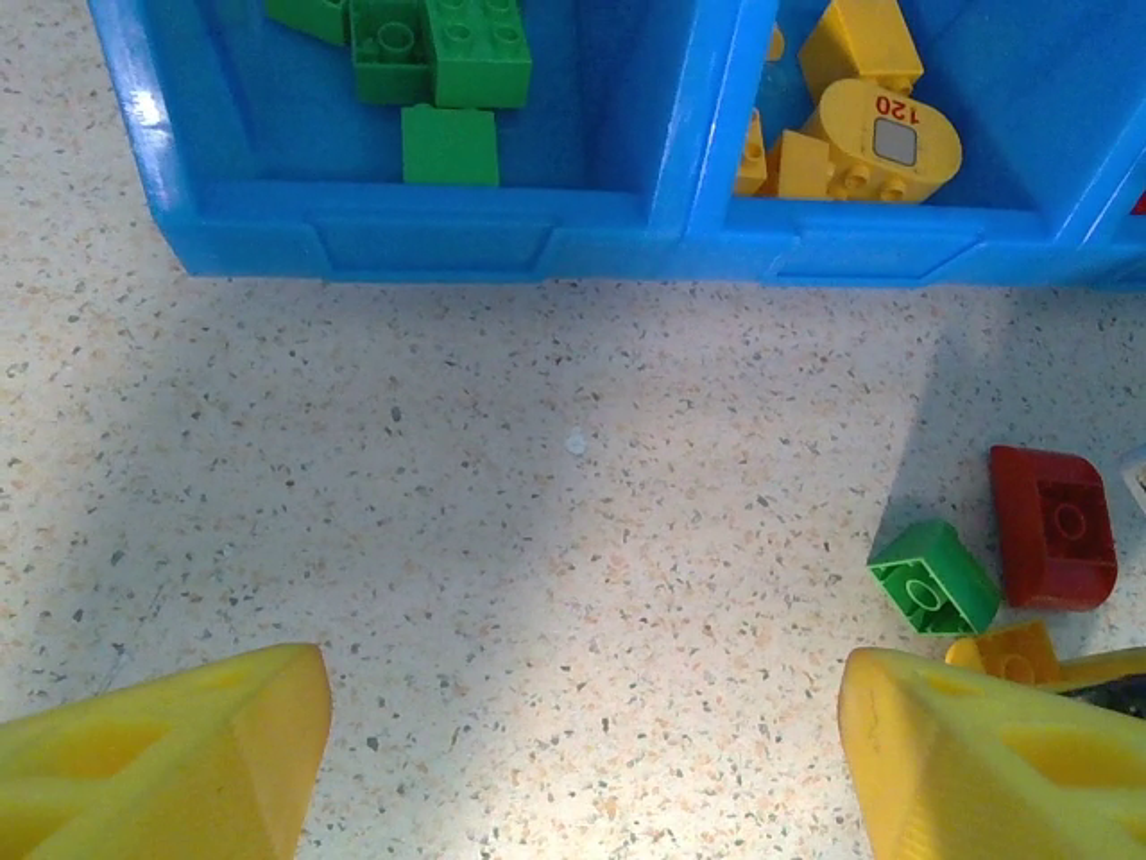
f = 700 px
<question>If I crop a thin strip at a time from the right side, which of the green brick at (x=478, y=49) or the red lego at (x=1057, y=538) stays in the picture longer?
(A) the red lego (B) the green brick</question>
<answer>B</answer>
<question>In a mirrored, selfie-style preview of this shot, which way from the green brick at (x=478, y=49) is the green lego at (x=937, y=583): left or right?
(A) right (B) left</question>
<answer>B</answer>
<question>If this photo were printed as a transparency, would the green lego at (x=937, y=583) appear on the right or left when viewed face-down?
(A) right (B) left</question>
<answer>B</answer>
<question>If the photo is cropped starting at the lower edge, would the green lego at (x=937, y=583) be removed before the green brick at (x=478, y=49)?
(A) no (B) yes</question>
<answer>B</answer>
